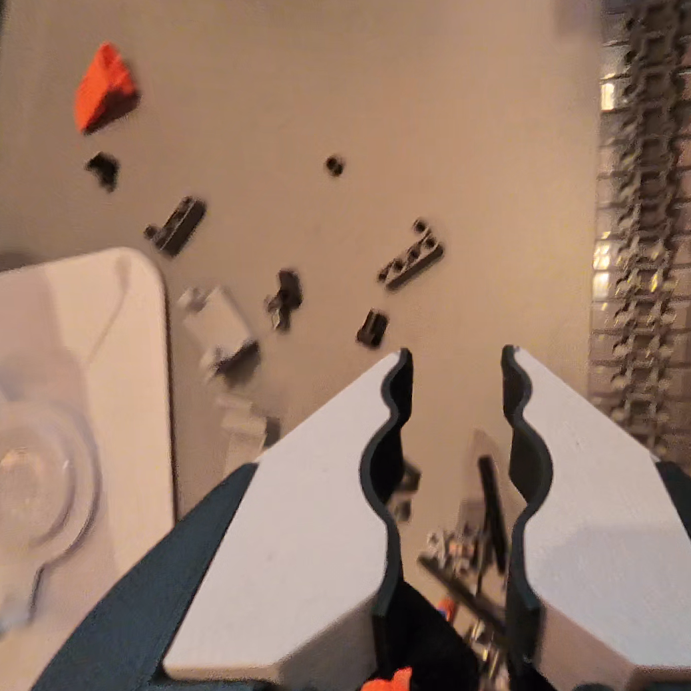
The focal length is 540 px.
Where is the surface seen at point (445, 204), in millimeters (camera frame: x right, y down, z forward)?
(44, -58, 231)

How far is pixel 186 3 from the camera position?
313mm

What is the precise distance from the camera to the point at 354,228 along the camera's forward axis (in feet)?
0.820

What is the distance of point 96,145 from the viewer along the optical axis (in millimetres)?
330

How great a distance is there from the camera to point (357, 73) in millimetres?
260

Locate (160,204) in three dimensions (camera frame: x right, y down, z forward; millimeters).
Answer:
(-87, -67, 304)

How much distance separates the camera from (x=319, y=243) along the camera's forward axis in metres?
0.257

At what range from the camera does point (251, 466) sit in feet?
0.317

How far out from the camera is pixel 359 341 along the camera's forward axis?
0.768ft

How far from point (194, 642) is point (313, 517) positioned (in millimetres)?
23

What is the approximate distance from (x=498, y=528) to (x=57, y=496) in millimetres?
221

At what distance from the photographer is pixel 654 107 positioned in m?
0.191

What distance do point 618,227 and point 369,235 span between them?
0.345 feet

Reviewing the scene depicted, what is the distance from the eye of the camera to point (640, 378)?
0.598 feet

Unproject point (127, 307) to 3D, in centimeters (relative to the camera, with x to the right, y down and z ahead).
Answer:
(-10.3, -1.6, 30.1)
